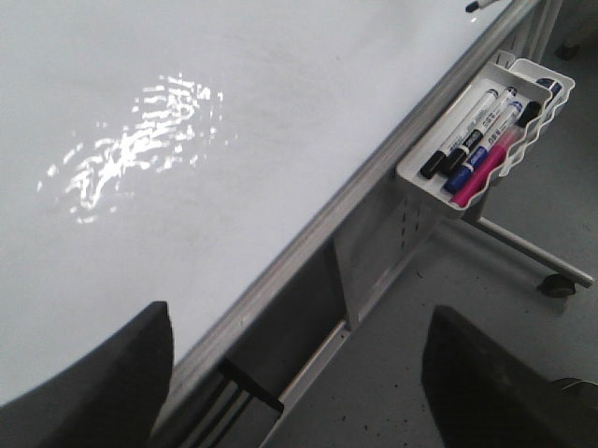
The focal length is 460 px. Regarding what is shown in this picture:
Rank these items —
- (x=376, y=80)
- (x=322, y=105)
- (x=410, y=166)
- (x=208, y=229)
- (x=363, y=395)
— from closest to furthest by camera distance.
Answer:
(x=208, y=229) < (x=322, y=105) < (x=376, y=80) < (x=410, y=166) < (x=363, y=395)

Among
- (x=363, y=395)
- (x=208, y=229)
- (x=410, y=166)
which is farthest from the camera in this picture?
(x=363, y=395)

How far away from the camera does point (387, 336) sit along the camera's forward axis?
1.092 m

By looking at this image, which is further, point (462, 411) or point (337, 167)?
point (337, 167)

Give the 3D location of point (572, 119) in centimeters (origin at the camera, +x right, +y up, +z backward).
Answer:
(77.9, 24.7, -133.0)

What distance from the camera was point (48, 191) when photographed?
233 millimetres

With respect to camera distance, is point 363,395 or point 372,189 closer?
point 372,189

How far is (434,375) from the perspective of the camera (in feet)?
0.352

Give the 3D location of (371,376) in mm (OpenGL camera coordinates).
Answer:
(162, -388, -1049)

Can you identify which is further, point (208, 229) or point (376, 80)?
point (376, 80)

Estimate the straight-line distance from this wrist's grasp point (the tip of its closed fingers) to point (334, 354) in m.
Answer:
0.600

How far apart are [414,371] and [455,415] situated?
3.365 feet

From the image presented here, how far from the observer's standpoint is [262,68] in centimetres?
28.7

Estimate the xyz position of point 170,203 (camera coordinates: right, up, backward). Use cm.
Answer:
(-7.4, 0.1, -26.3)

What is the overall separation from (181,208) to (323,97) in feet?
0.397

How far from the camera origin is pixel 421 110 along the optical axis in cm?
35.2

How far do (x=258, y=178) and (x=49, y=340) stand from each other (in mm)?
143

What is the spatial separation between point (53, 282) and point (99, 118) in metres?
0.087

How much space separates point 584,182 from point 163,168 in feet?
4.162

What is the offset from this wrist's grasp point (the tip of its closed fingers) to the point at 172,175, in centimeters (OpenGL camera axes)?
(-7.2, 5.0, -14.7)

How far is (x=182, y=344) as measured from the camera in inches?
10.69

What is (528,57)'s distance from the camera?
66.4 centimetres

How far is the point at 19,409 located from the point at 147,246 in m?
0.194

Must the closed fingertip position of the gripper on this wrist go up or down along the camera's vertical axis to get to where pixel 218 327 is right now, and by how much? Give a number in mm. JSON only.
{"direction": "down", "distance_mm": 41}

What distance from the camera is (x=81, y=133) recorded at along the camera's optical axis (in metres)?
0.239

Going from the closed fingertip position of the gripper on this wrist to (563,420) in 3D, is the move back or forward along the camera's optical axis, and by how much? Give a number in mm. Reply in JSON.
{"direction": "back", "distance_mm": 48}

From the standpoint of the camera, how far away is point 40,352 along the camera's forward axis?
235 mm
